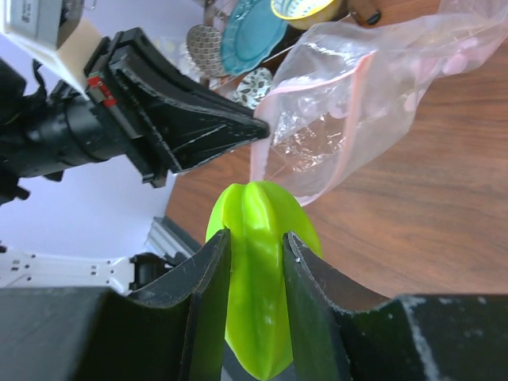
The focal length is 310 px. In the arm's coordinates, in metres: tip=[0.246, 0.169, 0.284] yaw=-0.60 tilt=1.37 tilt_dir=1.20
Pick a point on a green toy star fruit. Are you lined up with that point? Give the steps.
Green toy star fruit: pixel (262, 262)
Where the gripper would land, going straight down: (257, 232)
Offset right in the image ≈ 0.005 m
Offset up in the image ≈ -0.015 m
Image right, in the arm's axes = (cos(yaw), sin(yaw)) = (cos(-0.60), sin(-0.60)) = (0.825, -0.565)
Image up, in the arm's axes = (-sin(yaw), cos(yaw)) = (0.565, 0.825)
Move = offset right × image right + offset up × image up = 0.005 × (0.825, -0.565) + (-0.015) × (0.565, 0.825) = (-0.004, -0.015) m
Goal = tip + move = (0.246, 0.169) + (-0.004, -0.015) = (0.242, 0.154) m
Distance to move = √((-0.004)² + (-0.015)²) = 0.016 m
Lined up (within 0.02 m)? 0.016 < 0.02, so yes
